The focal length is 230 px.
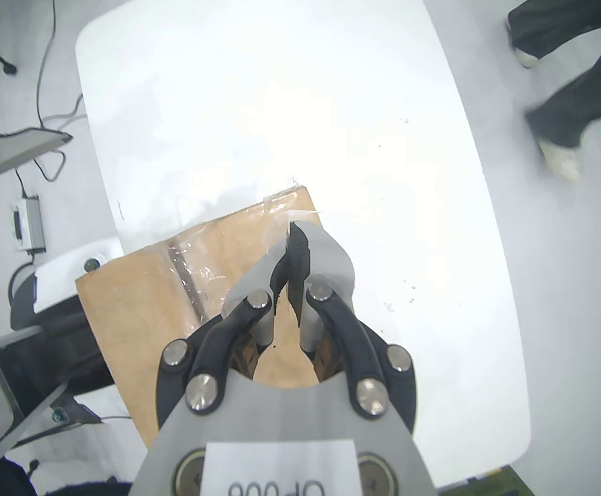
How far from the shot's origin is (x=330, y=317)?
77mm

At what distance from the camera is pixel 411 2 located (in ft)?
1.03

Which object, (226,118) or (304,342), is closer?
(304,342)

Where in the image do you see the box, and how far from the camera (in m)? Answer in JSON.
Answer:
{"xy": [155, 300], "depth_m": 0.197}

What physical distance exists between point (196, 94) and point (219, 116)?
2.15 inches

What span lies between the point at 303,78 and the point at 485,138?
0.97m

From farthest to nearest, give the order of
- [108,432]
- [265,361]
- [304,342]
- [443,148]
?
[108,432] > [443,148] > [265,361] > [304,342]

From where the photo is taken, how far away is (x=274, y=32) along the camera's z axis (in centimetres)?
33.6

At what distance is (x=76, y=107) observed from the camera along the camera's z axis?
0.99 m

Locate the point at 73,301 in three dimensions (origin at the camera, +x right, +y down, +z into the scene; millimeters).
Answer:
(-692, 196, 691)

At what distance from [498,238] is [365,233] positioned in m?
0.21

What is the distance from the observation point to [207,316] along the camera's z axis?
19.4cm

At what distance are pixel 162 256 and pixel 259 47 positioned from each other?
356 millimetres

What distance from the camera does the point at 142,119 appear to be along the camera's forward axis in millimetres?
363

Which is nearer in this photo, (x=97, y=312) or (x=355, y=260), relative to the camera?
(x=97, y=312)

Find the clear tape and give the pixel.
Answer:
[275,221]

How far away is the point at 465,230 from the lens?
32.8cm

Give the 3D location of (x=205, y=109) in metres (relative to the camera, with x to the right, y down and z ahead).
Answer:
(-0.135, -0.209, 0.354)

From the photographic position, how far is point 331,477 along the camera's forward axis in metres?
0.04
